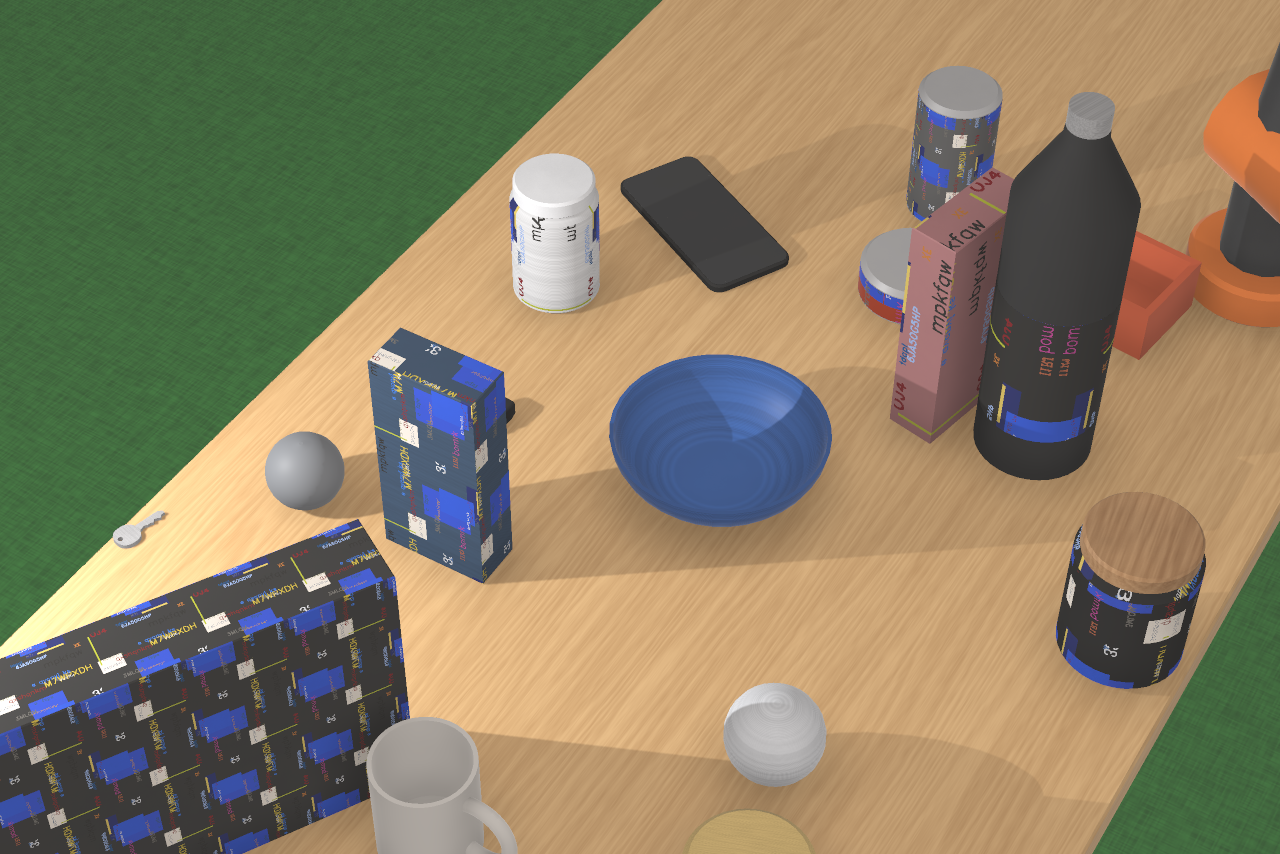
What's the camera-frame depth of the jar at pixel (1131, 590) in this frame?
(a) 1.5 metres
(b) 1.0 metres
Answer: a
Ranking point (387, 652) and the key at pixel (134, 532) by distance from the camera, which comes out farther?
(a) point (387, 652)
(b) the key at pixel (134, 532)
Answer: b
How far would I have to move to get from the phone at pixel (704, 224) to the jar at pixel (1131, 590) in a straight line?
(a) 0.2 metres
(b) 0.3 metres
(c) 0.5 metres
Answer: c
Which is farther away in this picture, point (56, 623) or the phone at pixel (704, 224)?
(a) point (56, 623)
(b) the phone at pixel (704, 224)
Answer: b
